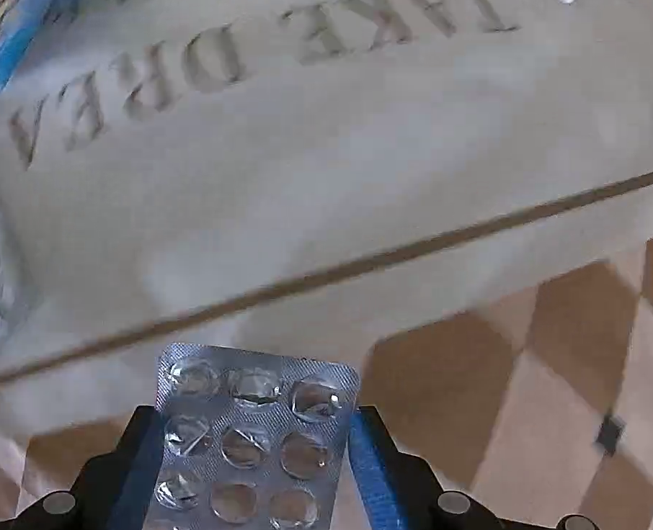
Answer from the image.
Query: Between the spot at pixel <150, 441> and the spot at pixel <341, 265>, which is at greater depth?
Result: The spot at pixel <341, 265>
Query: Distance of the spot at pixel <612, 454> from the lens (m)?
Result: Around 0.149 m
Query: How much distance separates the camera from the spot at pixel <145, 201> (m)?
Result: Around 0.151 m
